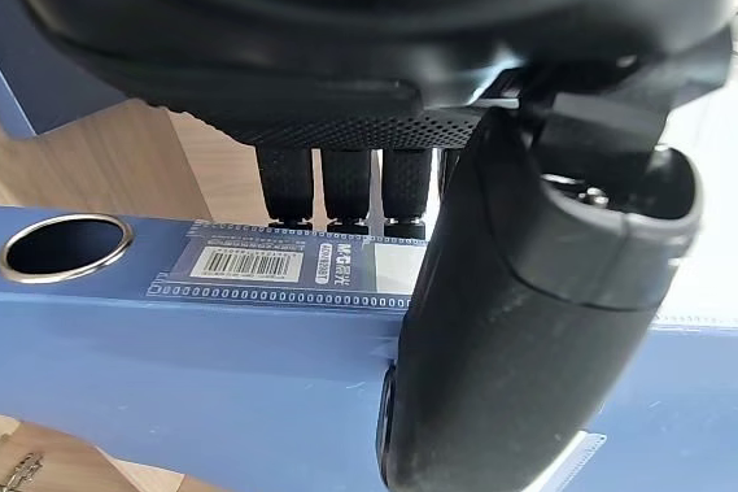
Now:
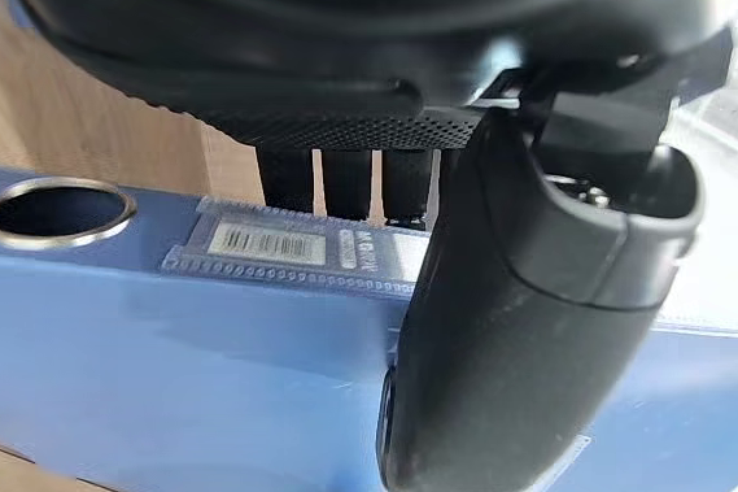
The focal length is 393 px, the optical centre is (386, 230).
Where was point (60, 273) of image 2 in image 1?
[74, 371]
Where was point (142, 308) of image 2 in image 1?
[141, 383]
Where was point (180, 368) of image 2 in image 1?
[188, 421]
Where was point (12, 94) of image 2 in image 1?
[27, 196]
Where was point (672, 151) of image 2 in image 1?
on the gripper
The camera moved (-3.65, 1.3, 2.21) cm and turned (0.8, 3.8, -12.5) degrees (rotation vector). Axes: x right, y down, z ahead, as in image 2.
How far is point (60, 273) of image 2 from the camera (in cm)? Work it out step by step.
Same point in image 1: (74, 371)
Lens distortion: small
Corrected for the turn = (74, 371) rotated by (-0.8, -3.8, 12.5) degrees = (2, 307)
Shift in x = 2 - 60 = -58 px
Pixels from centre = 2 - 386 = -384 px
Depth = (focal length × move right - pixels from centre × move ahead) / shift = (393 × (-3.65) - (-384) × 2.21) / (-58) = (-1434.45 - (-848.64)) / (-58) = -585.81 / (-58) = 10.1 cm
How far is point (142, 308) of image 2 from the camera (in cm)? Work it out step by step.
Same point in image 1: (141, 383)
Lens distortion: small
Corrected for the turn = (141, 383) rotated by (-0.8, -3.8, 12.5) degrees = (72, 334)
Shift in x = 72 - 142 = -70 px
Pixels from centre = 72 - 386 = -314 px
Depth = (focal length × move right - pixels from centre × move ahead) / shift = (393 × (-3.65) - (-314) × 2.21) / (-70) = (-1434.45 - (-693.94)) / (-70) = -740.51 / (-70) = 10.6 cm
